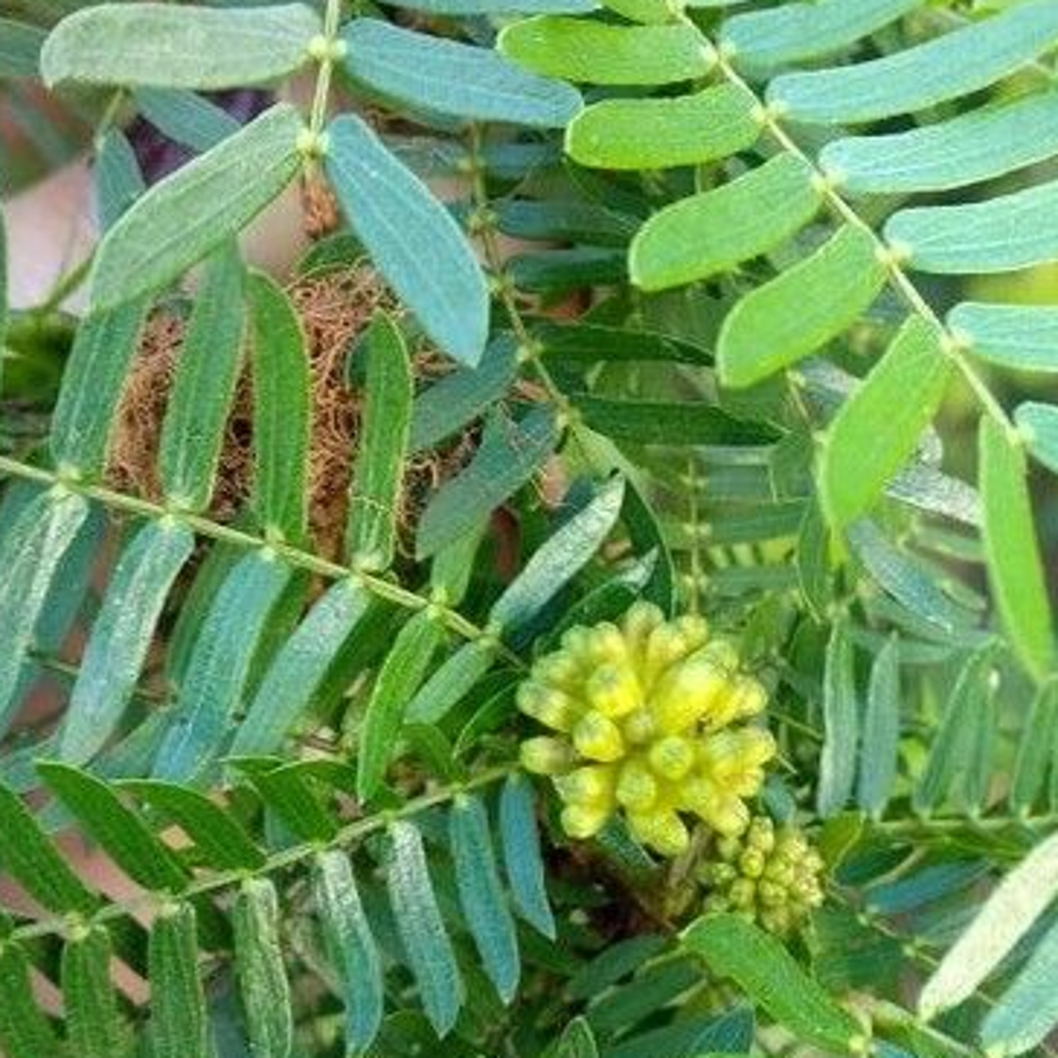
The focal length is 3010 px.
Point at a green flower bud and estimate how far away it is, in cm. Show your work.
Position in the image: (649, 728)
Opposite edges: (536, 664), (757, 792)
Size in pixels = √((757 - 536)² + (792 - 664)²) = 255 px
Real size ≈ 1.4 cm
Distance from the camera = focal length × real size / size in pixels = 3010 × 1.4 / 255 = 16.5 cm
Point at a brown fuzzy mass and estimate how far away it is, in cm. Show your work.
Position in the image: (329, 411)
Opposite edges: (117, 420), (466, 437)
Size in pixels = √((466 - 117)² + (437 - 420)²) = 349 px
Real size ≈ 2.1 cm
Distance from the camera = focal length × real size / size in pixels = 3010 × 2.1 / 349 = 18.1 cm
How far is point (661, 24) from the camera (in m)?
0.162
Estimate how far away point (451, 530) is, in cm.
16.6
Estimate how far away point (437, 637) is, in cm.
16.4
